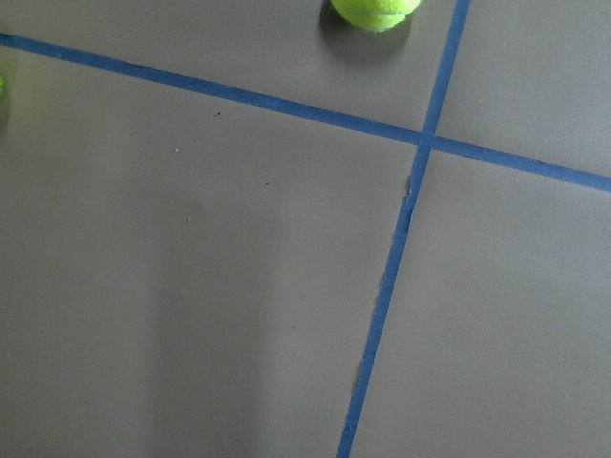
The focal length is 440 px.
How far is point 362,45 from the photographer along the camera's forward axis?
33.0 centimetres

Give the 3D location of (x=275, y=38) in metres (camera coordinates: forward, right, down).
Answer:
(0.331, -0.023, -0.142)

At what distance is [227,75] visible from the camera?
0.33 m

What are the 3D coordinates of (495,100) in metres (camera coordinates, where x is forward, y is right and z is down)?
(0.330, 0.141, -0.095)

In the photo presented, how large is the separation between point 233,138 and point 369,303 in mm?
166

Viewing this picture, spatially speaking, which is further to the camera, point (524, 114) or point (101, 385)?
point (101, 385)

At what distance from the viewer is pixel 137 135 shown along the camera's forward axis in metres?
0.34

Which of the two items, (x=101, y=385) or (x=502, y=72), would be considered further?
(x=101, y=385)

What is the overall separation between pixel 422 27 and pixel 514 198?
0.15 meters

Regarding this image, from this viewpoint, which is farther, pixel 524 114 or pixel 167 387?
pixel 167 387

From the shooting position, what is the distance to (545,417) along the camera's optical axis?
34.7cm

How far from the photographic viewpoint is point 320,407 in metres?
0.35

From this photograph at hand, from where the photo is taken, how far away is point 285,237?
342mm

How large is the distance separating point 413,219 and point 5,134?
32.4 cm

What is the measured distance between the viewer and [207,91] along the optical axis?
1.101ft

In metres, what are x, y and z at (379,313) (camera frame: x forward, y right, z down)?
(0.345, 0.057, 0.067)

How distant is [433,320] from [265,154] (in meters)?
0.18

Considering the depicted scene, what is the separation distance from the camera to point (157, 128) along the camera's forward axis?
0.34 m

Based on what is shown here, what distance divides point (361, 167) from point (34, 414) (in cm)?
33.1

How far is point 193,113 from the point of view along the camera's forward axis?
337 mm

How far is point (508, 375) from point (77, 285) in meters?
0.35
